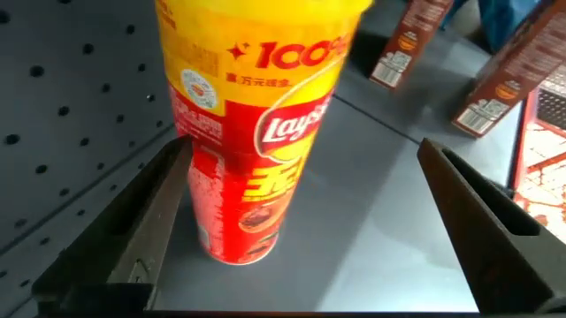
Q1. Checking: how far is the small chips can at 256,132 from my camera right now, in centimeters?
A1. 10.2 cm or so.

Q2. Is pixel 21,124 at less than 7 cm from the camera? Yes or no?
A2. No.

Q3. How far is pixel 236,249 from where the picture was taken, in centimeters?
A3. About 18.8 cm.

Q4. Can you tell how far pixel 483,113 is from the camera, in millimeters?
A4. The camera is 327 mm from pixel 483,113.

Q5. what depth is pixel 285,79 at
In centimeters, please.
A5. About 8.5 cm from the camera.

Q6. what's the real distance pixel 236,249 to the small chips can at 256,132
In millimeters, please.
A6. I'd say 111 mm.

